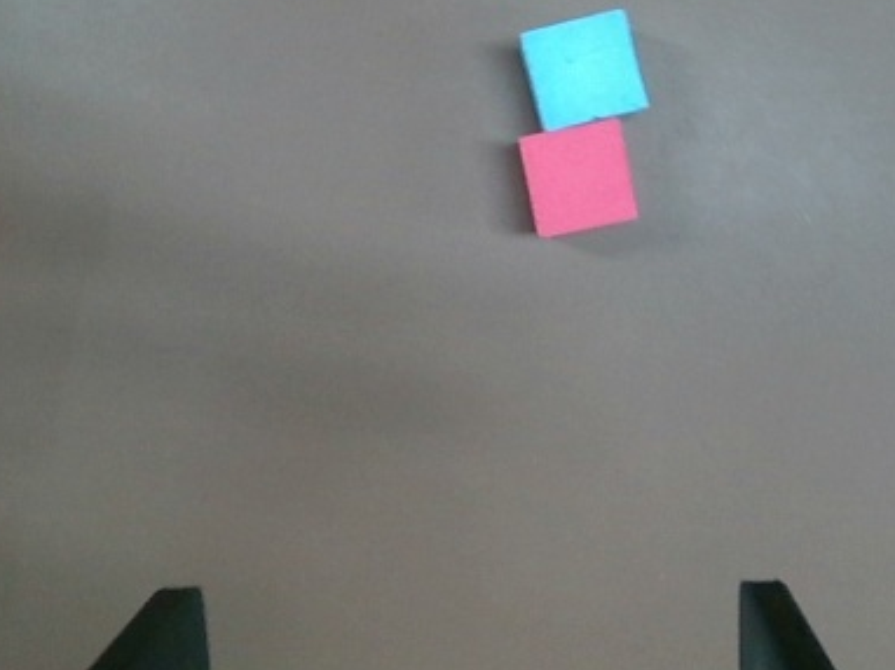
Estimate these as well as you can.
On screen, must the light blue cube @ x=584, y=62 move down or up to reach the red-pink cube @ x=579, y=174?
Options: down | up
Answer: down
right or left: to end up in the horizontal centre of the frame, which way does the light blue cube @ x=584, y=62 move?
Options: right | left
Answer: left
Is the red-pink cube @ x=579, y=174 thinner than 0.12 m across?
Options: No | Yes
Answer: Yes
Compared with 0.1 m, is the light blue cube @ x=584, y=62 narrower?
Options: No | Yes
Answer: Yes
